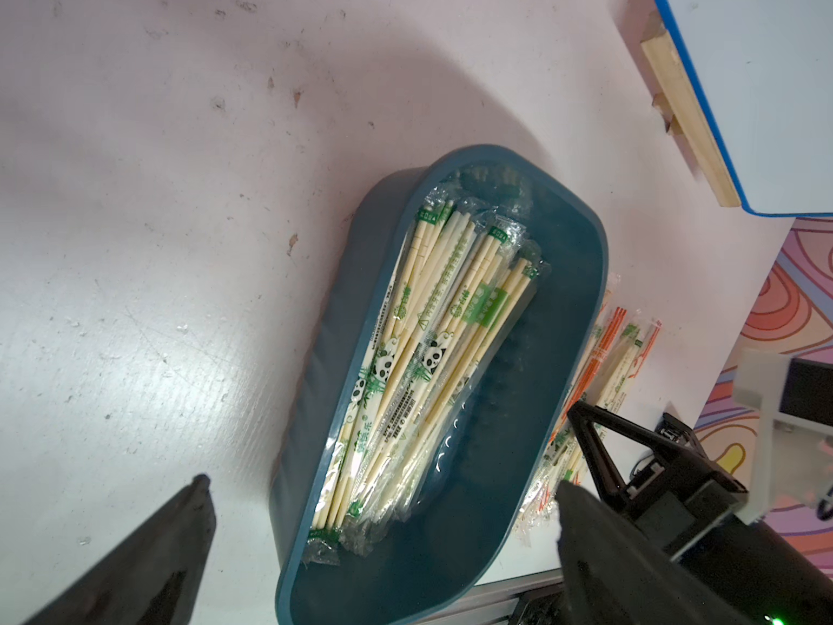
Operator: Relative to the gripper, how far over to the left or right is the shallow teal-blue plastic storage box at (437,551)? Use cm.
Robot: The lateral move that lines the hand up with the shallow teal-blue plastic storage box at (437,551) is 4.1 cm to the right.
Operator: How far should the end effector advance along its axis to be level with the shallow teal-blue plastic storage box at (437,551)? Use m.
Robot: The fingertips would come level with the shallow teal-blue plastic storage box at (437,551) after a forward move of 0.091 m.
